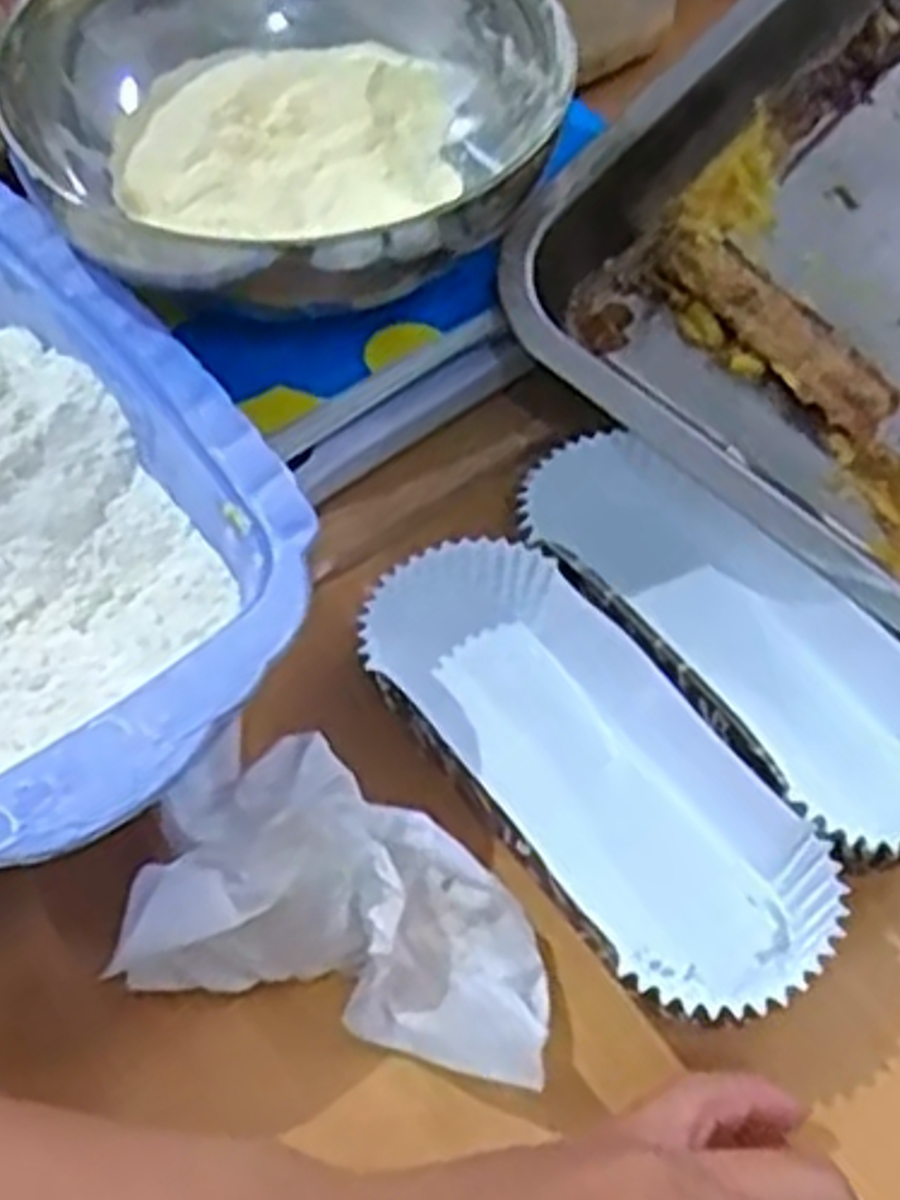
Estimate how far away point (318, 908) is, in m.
0.321
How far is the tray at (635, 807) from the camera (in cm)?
37.2
